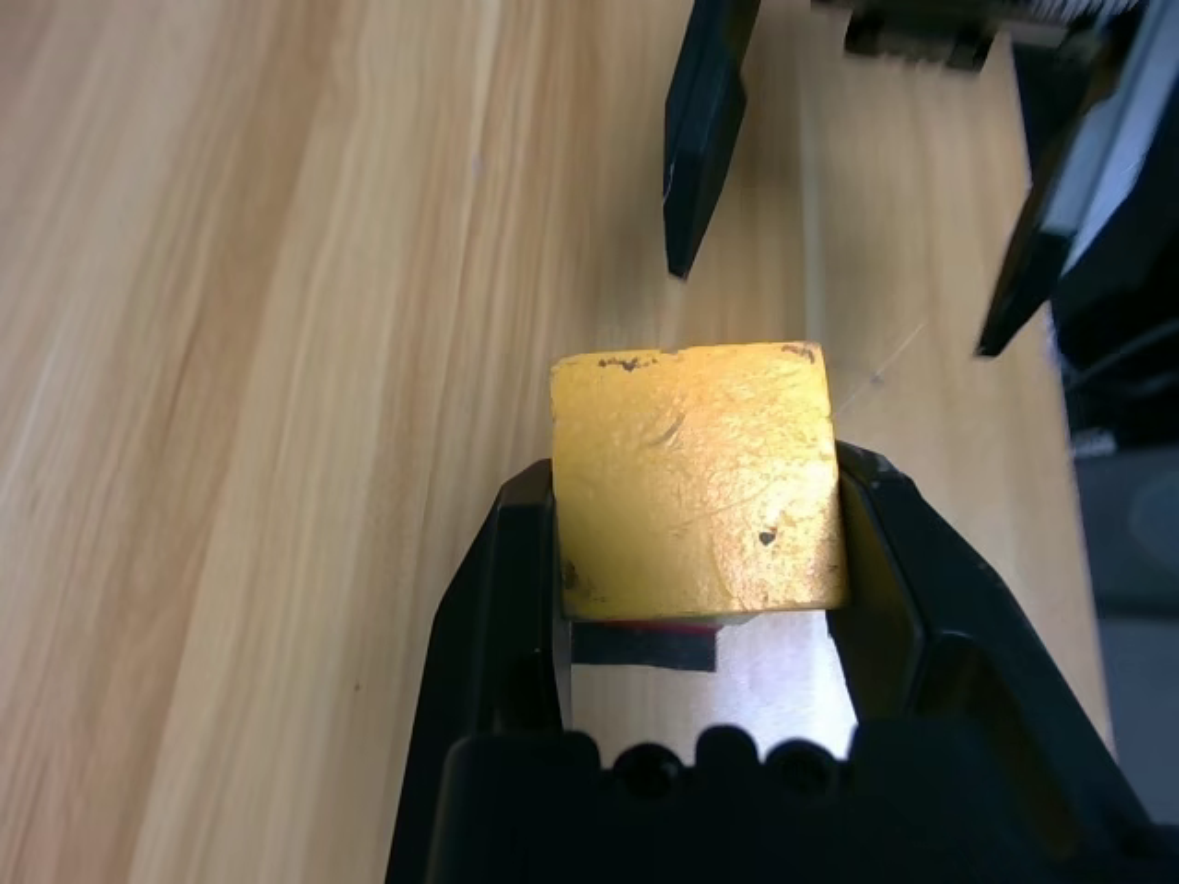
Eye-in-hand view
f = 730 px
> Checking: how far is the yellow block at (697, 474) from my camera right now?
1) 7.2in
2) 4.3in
2
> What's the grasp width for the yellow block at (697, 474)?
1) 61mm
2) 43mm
2
